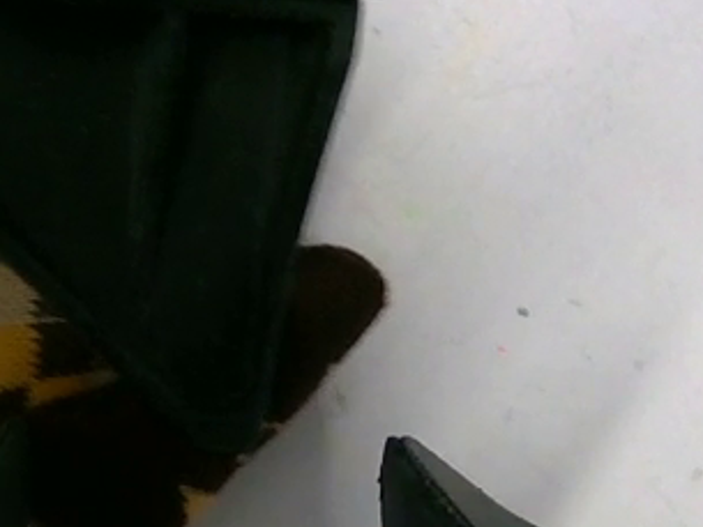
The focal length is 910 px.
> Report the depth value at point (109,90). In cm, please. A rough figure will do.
12 cm
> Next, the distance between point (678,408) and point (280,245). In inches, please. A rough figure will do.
5 in
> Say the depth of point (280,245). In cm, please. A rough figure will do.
14 cm
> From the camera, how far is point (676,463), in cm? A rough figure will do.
21 cm
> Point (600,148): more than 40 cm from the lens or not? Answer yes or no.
No
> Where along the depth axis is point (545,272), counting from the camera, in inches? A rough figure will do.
8 in
